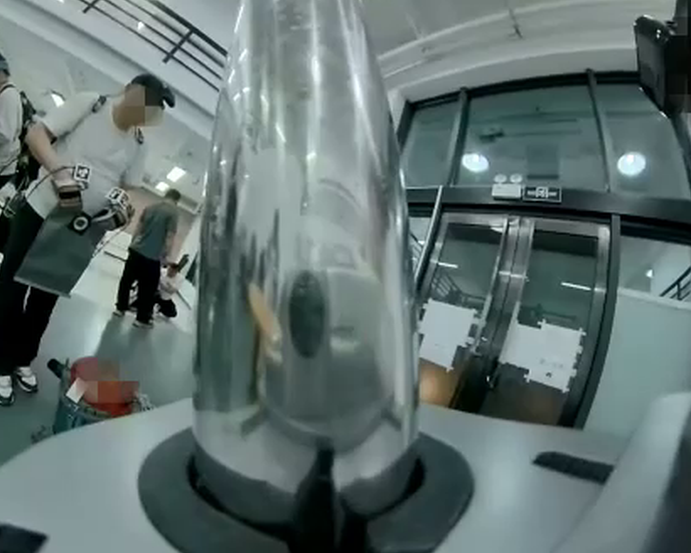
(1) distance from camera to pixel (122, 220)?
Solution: 864mm.
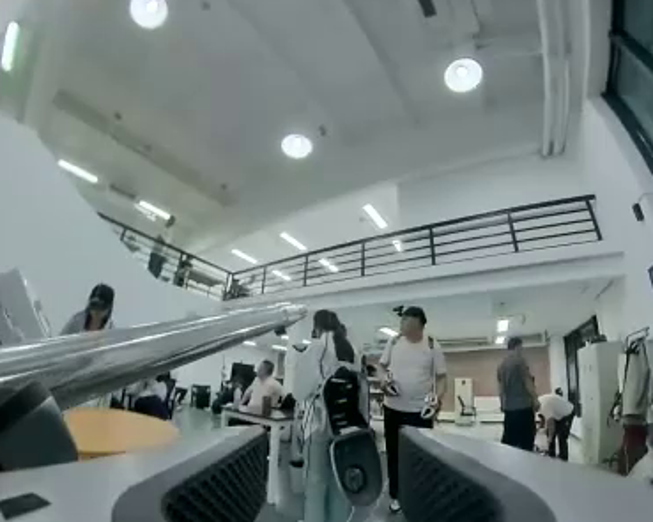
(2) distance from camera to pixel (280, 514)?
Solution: 1612mm.
